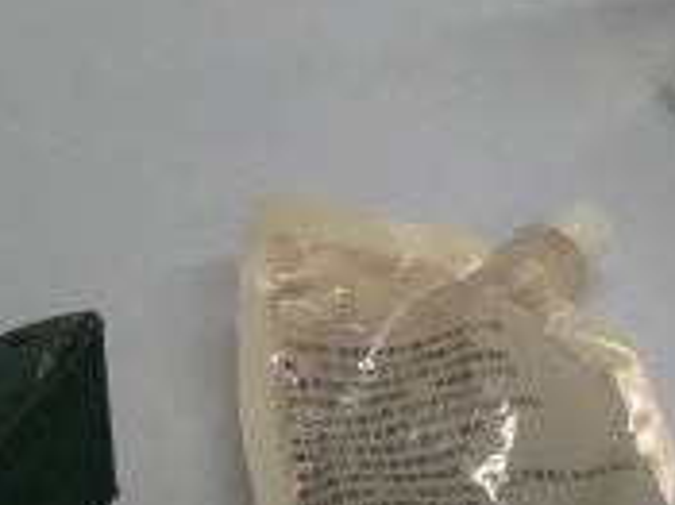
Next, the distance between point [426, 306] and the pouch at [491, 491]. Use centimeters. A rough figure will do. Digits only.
5

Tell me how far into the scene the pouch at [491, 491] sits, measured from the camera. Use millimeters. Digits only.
166

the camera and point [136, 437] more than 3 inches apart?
yes

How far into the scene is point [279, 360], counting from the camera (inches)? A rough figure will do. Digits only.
8

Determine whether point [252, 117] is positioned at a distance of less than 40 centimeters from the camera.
yes

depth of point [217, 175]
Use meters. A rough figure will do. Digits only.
0.24

